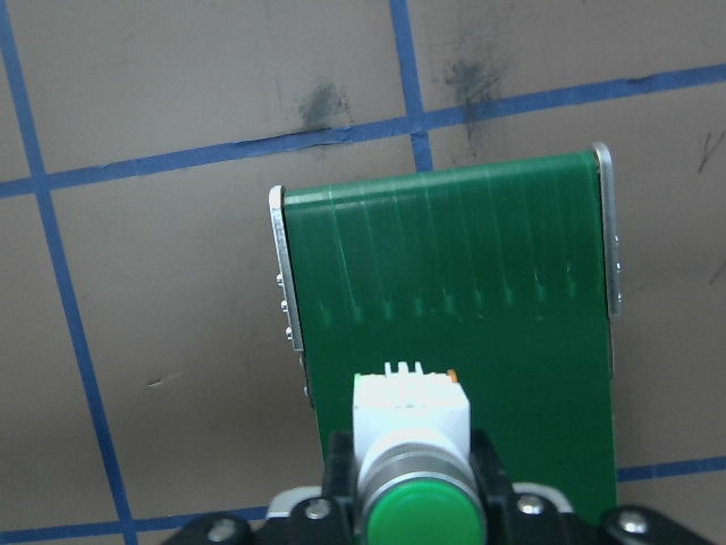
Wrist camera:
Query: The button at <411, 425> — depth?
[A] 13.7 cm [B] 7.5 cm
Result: A
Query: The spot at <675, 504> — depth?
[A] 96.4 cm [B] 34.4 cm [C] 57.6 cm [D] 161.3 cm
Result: B
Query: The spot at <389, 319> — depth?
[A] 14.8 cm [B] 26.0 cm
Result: B
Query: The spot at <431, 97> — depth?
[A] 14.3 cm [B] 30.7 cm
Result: B
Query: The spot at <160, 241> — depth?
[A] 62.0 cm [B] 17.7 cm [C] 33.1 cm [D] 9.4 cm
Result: C
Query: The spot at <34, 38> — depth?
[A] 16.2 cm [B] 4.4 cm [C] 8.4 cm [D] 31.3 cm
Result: D
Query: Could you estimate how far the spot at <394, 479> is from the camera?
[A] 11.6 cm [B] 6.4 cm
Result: A
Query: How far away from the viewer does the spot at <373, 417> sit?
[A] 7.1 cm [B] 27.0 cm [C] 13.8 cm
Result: C
